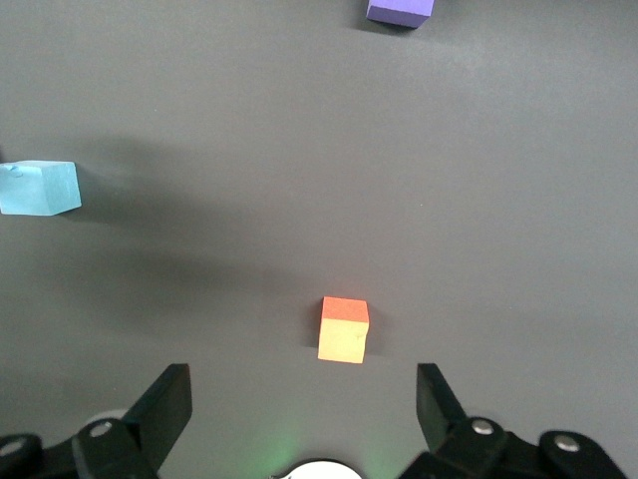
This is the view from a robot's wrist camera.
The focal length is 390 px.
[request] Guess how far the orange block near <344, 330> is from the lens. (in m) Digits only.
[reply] 0.496
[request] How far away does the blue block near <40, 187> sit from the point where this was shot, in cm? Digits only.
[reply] 45.2
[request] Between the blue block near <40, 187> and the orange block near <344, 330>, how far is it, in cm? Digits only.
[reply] 40.6
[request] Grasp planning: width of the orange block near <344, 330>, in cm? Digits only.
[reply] 6.0
